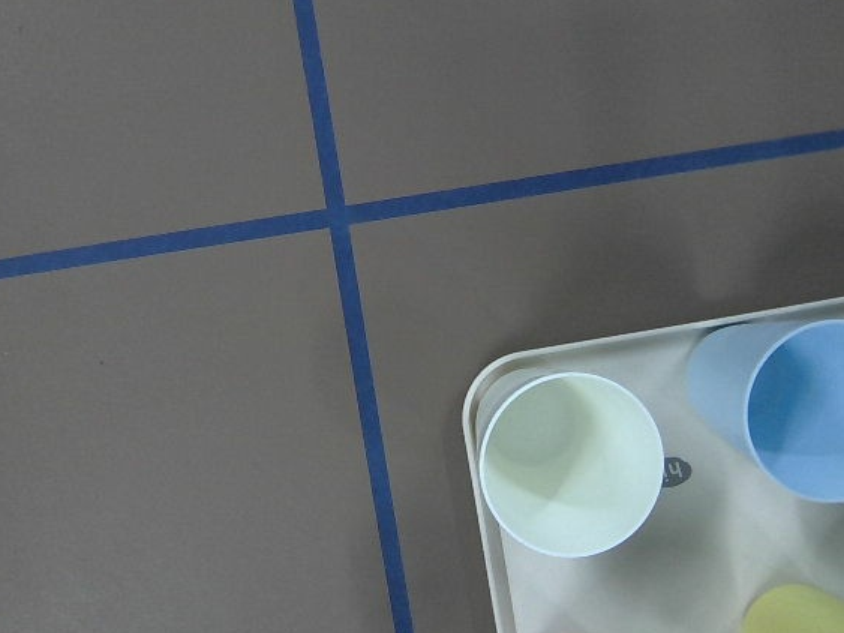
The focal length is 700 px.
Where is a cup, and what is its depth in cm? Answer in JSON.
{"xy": [784, 387], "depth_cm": 35.7}
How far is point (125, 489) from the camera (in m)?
0.367
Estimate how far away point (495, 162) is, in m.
0.362
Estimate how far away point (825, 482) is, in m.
0.299
